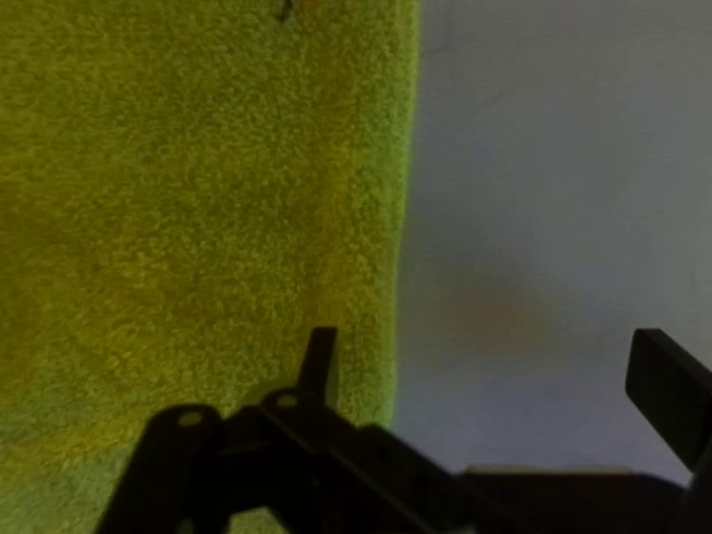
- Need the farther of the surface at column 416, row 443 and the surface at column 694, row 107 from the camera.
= surface at column 416, row 443
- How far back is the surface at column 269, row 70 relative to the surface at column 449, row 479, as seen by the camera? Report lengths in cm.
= 6.7
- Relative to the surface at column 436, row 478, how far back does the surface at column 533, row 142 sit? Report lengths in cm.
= 6.7
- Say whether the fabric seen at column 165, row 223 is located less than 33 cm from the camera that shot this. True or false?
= True.
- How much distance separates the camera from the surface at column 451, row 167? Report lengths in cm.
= 15.6
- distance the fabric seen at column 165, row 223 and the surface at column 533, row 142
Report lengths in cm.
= 11.2
